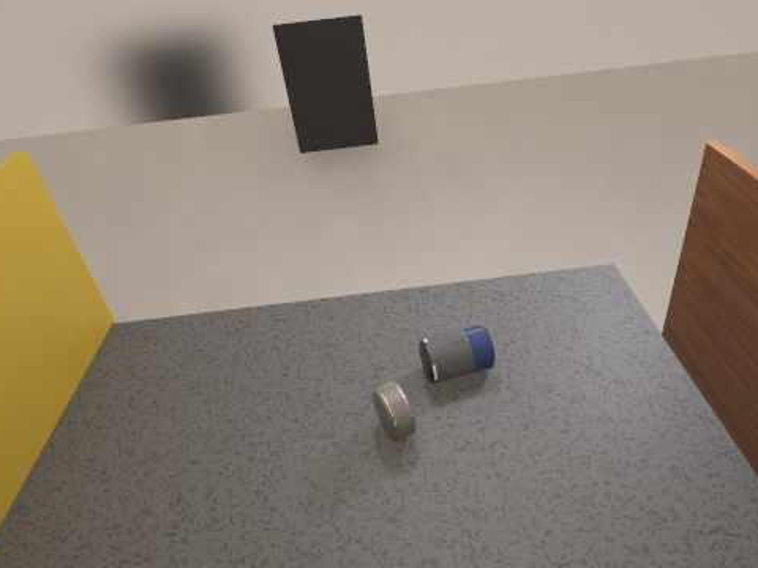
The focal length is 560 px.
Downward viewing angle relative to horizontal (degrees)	35
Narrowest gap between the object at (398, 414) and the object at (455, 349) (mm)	67
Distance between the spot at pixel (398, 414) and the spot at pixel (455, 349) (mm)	156
